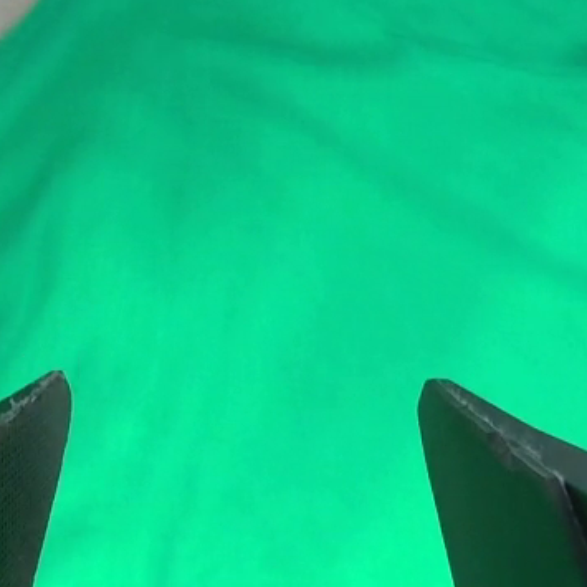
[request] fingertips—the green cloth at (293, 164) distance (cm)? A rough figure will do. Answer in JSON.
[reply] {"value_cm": 16}
